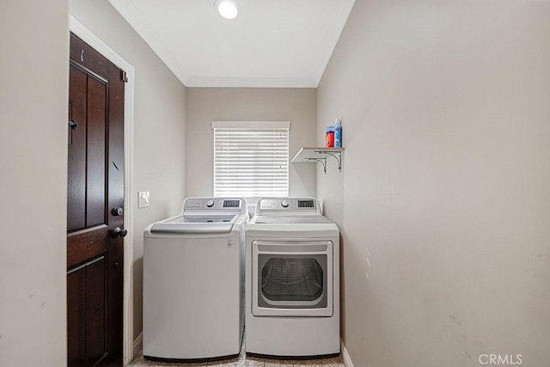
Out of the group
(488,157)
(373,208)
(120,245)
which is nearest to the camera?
(488,157)

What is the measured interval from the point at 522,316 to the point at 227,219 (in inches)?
79.8

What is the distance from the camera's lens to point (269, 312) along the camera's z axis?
175 cm

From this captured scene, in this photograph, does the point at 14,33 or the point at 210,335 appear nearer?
the point at 14,33

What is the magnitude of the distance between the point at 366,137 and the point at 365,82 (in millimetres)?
315

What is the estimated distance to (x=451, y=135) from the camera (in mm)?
697

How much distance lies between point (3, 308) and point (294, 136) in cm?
268

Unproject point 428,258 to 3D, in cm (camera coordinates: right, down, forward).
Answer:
(51, 25, 80)

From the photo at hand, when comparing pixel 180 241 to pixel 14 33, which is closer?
pixel 14 33

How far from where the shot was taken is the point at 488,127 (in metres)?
0.58

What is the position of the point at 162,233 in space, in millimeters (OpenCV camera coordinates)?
(-801, 356, 1720)

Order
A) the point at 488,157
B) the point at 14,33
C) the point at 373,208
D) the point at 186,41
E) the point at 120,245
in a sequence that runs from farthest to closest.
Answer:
the point at 186,41, the point at 120,245, the point at 373,208, the point at 488,157, the point at 14,33

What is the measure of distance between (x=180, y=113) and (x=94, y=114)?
1.34 metres

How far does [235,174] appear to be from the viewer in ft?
9.52

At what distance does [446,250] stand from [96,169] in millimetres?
1730

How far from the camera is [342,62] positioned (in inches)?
70.7

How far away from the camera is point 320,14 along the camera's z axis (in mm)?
1747

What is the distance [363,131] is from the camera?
4.58ft

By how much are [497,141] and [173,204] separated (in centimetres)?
248

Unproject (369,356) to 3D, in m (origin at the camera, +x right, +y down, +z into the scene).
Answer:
(0.51, 0.93, 1.30)

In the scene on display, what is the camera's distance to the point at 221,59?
2.37 meters

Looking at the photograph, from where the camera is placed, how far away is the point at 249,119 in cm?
285

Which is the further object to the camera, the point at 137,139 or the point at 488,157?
the point at 137,139
